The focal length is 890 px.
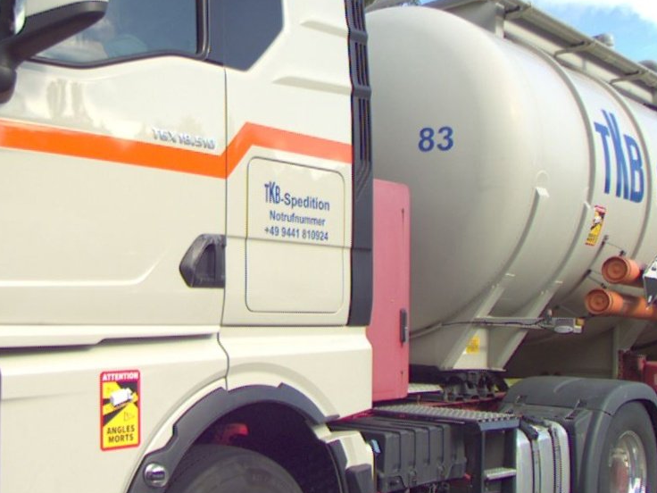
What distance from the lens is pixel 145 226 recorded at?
293cm

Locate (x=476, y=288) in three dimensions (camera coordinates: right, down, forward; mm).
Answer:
(866, 249, 5732)

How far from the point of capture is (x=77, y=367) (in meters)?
2.67

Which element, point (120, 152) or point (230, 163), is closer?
point (120, 152)

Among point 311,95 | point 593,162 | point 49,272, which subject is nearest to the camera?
point 49,272

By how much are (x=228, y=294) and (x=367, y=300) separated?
88 cm

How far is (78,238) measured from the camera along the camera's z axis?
273cm

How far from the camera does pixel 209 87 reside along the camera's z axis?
126 inches

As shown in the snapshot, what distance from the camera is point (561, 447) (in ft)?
17.6

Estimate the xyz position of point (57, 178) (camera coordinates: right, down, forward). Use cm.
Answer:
(-84, -21, 269)

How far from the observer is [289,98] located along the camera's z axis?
11.7 feet

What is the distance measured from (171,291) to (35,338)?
577 millimetres

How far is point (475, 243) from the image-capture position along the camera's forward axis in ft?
18.2

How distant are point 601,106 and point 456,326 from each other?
69.1 inches

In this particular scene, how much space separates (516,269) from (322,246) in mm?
2361

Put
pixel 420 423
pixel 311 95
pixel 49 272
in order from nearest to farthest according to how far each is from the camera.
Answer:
pixel 49 272, pixel 311 95, pixel 420 423

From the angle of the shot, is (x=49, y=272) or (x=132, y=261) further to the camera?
(x=132, y=261)

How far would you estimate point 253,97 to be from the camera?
3.41 m

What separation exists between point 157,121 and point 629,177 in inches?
170

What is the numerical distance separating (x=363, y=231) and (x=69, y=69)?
156cm

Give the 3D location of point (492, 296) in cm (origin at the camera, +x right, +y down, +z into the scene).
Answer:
(97, 30, 579)

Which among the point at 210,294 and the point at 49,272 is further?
the point at 210,294

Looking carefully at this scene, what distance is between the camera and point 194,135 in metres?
3.12
